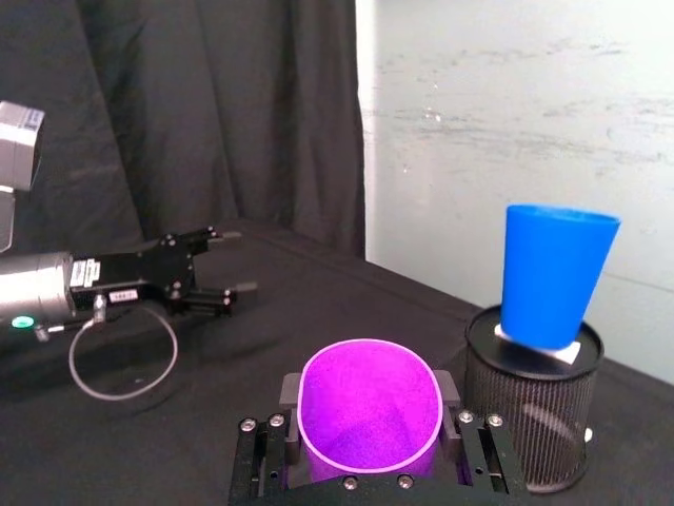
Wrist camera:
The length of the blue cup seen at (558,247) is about 3.6 inches.
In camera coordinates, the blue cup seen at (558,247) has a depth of 9.0 inches.
